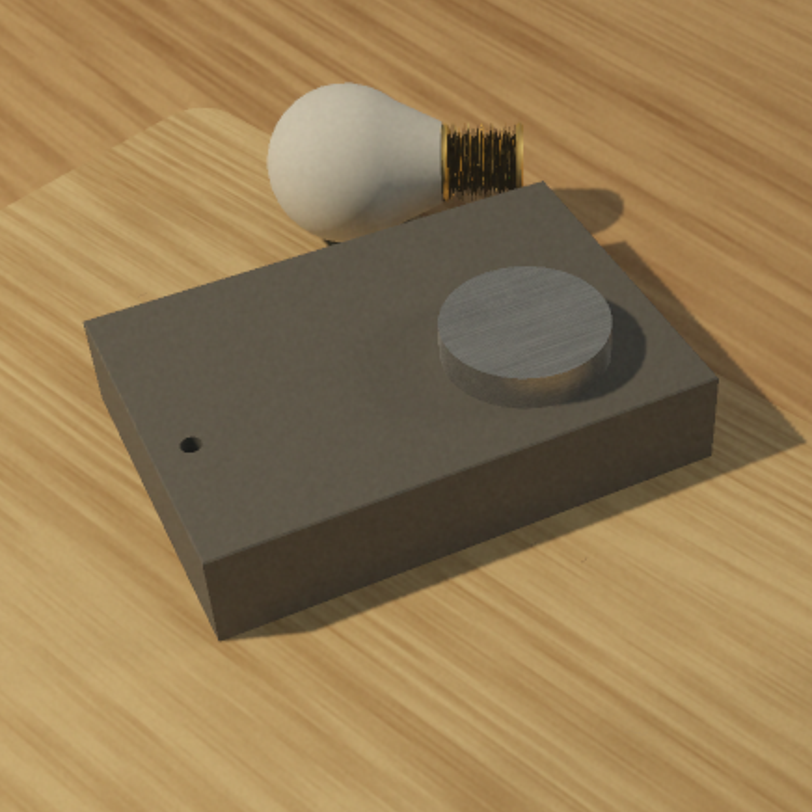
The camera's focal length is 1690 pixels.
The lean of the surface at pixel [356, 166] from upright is 31°.
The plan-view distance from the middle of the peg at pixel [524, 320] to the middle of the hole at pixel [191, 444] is 10 cm.
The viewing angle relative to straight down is 47°.
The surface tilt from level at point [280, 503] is 0°.
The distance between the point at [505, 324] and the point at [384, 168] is 9 cm.
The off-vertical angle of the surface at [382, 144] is 42°.
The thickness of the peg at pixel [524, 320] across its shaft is 5 cm.
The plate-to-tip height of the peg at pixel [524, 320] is 1 cm.
